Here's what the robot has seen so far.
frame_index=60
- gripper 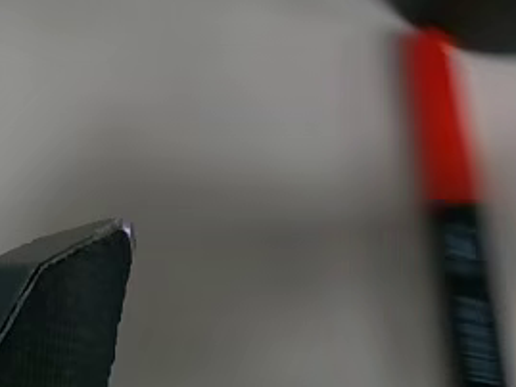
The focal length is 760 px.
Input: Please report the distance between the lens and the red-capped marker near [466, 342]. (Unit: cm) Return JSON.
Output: {"answer_cm": 12.6}
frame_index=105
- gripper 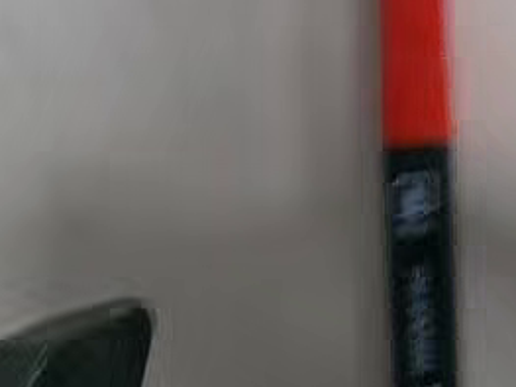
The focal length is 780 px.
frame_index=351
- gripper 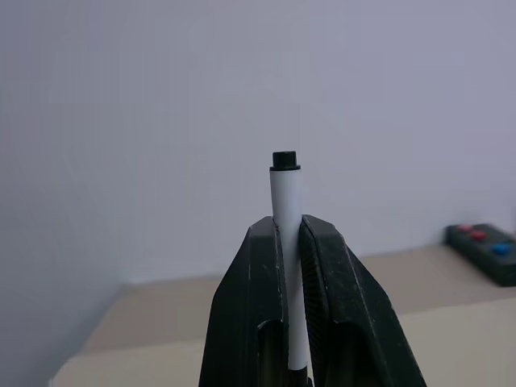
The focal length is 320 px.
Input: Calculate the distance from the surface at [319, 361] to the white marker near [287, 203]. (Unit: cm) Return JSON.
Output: {"answer_cm": 4.2}
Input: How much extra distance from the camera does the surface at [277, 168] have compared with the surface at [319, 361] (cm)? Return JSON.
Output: {"answer_cm": 2.8}
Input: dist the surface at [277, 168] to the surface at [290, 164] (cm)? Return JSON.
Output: {"answer_cm": 0.4}
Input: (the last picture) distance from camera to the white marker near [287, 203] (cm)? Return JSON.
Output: {"answer_cm": 9.1}
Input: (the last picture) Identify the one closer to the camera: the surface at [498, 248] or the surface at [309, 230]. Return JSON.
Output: {"answer": "surface at [309, 230]"}
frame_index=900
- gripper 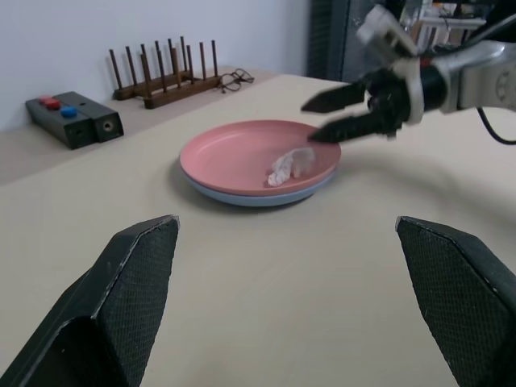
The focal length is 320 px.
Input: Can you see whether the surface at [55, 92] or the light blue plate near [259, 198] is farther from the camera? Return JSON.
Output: {"answer": "surface at [55, 92]"}
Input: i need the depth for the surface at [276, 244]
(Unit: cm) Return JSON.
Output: {"answer_cm": 28.9}
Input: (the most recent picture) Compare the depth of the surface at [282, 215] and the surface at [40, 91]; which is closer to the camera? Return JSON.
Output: {"answer": "surface at [282, 215]"}
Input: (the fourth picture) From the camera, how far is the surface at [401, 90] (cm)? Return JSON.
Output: {"answer_cm": 31.7}
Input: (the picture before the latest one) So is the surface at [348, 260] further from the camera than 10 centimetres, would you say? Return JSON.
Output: {"answer": false}
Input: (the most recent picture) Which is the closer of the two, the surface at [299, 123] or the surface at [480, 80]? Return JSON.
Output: {"answer": "surface at [480, 80]"}
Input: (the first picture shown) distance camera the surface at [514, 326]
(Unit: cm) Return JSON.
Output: {"answer_cm": 12.9}
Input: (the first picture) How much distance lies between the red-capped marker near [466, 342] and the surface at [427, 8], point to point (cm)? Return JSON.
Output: {"answer_cm": 6.3}
